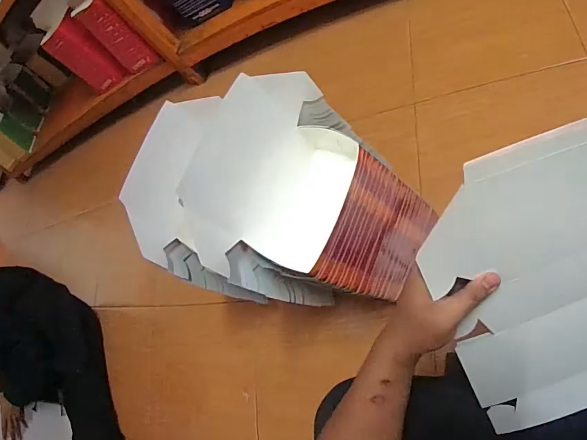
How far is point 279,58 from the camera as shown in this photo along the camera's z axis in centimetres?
125.7

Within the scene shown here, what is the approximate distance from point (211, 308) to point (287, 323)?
0.23 m

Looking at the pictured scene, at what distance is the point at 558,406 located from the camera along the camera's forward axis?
0.39 meters

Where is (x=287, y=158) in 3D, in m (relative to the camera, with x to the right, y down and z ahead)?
(-0.008, -0.081, 0.579)

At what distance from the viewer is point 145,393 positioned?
1.07 m

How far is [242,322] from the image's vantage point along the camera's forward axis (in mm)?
943

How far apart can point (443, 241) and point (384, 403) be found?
17.6cm

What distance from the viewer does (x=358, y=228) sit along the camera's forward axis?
0.55 metres

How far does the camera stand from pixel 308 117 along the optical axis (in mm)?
581

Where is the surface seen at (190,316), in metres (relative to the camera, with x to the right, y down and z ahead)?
(-0.275, 0.244, 1.050)

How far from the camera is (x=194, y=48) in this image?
4.574ft

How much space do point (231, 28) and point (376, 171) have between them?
1002 mm

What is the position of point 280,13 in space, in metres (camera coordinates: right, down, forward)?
(-0.072, -0.598, 1.167)

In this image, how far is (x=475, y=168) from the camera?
0.29m

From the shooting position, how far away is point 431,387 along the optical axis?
415 millimetres
